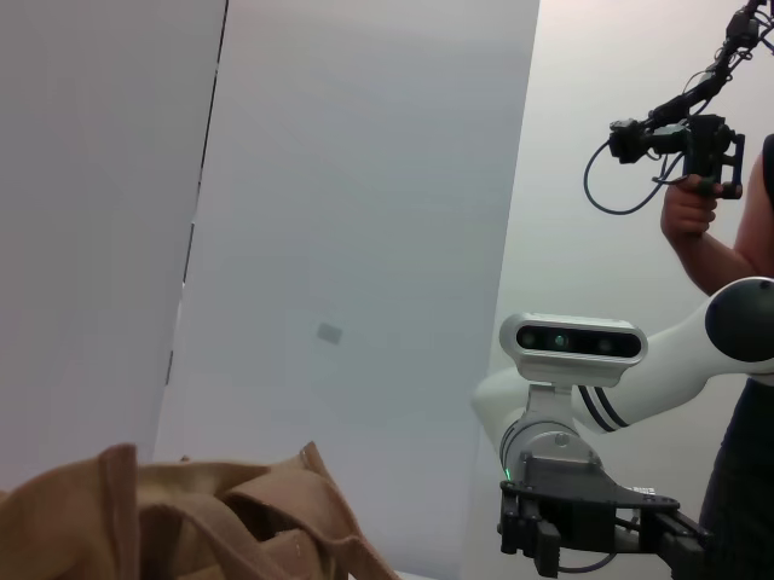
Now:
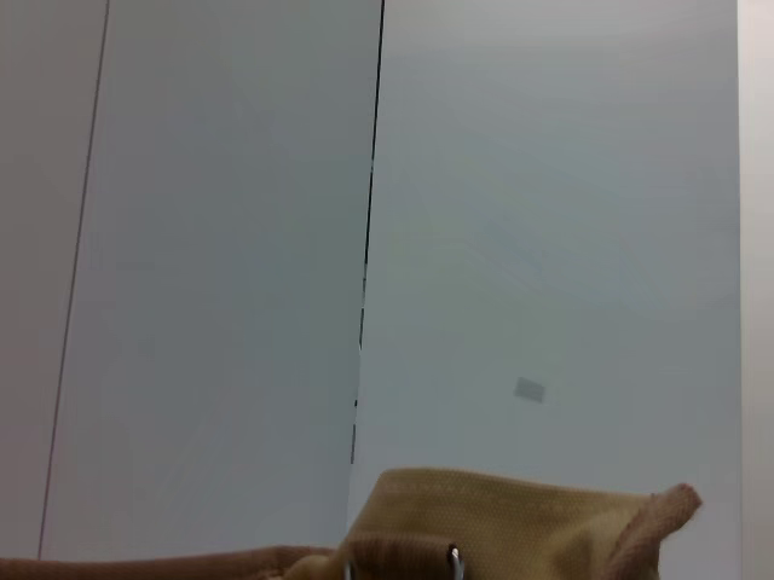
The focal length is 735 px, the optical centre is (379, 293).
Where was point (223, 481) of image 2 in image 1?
[45, 400]
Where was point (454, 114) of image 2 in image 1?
[290, 78]
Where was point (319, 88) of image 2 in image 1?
[164, 38]
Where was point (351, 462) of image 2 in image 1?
[165, 384]
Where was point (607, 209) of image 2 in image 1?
[410, 188]
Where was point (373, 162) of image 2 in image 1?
[210, 110]
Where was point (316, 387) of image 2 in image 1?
[138, 317]
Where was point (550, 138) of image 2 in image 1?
[371, 117]
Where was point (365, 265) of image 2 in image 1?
[194, 207]
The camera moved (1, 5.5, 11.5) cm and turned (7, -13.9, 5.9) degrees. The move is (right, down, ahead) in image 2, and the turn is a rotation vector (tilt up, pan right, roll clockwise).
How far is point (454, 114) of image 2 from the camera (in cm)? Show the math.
In image 1: (290, 78)
Lens distortion: small
With the camera's turn undone = (290, 78) rotated by (-7, 13.9, -5.9) degrees = (453, 174)
Disparity in y = 174 - 114 = 60 px
Pixels from centre = 174 - 293 = -119 px
Depth = (focal length * move down - pixels from centre * move ahead) / disparity = (735 * 5.5 - (-119) * 11.5) / 60 = (4042.5 - (-1368.5)) / 60 = 5411 / 60 = 90.2 cm
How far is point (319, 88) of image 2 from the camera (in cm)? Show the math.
In image 1: (164, 38)
Lens distortion: small
With the camera's turn undone = (164, 38) rotated by (-7, 13.9, -5.9) degrees = (333, 156)
Disparity in y = 156 - 88 = 68 px
Pixels from centre = 156 - 293 = -137 px
Depth = (focal length * move down - pixels from centre * move ahead) / disparity = (735 * 5.5 - (-137) * 11.5) / 68 = (4042.5 - (-1575.5)) / 68 = 5618 / 68 = 82.6 cm
